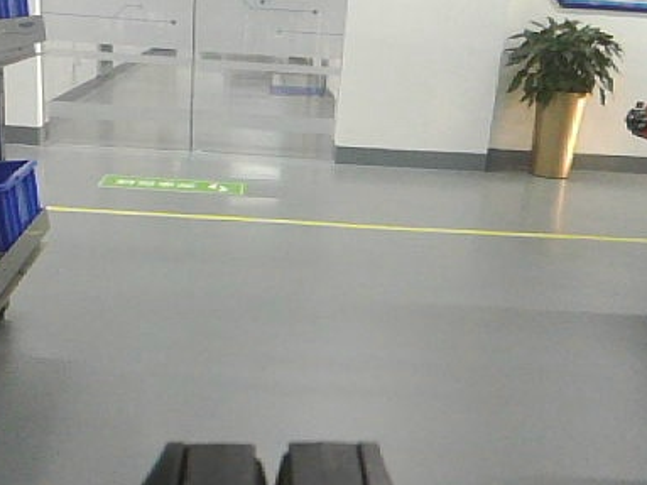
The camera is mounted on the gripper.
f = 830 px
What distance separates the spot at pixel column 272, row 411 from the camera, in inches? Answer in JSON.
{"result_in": 81.6}
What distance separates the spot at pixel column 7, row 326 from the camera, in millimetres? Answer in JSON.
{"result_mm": 2411}
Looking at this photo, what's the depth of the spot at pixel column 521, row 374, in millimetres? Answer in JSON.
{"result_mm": 2425}
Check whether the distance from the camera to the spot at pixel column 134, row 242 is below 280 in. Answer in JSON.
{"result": true}
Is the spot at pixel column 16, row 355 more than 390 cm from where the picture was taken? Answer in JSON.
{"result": false}
